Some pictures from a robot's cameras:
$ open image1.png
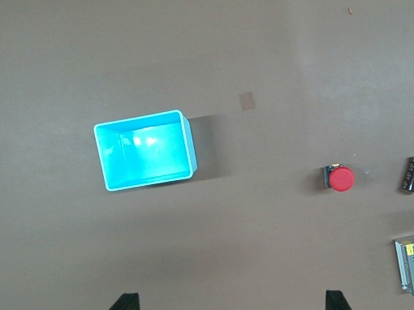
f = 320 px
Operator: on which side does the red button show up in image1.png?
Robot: Right.
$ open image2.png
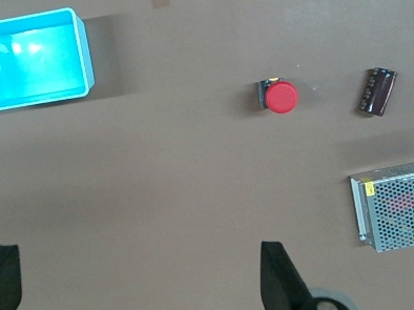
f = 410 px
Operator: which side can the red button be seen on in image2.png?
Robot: Right.
